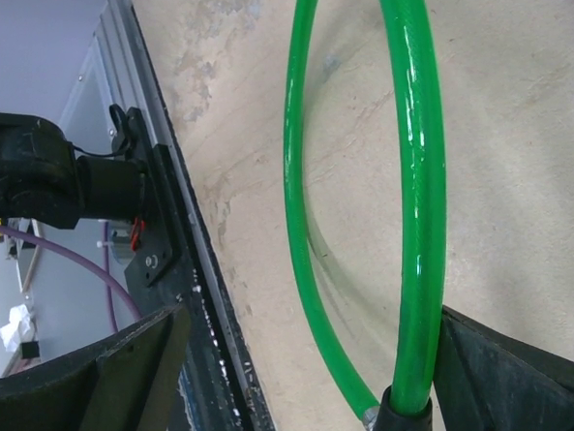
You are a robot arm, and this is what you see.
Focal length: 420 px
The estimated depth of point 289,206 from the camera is 28 centimetres.
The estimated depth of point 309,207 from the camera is 29 centimetres.
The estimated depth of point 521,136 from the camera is 19 centimetres.
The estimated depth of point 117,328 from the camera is 50 centimetres.
